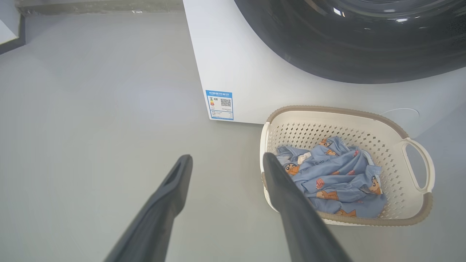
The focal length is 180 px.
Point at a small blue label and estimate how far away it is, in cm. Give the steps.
Pixel: (219, 98)
Edge pixels: (209, 105), (232, 104)
Size in the image = sqrt((232 - 209)**2 + (105 - 104)**2) = 23 px
Actual size ~ 6.4 cm
Distance = focal length * actual size / size in the image = 180 * 6.4 / 23 = 50.1 cm
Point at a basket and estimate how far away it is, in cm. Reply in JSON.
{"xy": [298, 126], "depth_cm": 43.7}
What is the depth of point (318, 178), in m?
0.371
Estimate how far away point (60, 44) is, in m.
0.837
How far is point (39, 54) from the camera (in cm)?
80.4
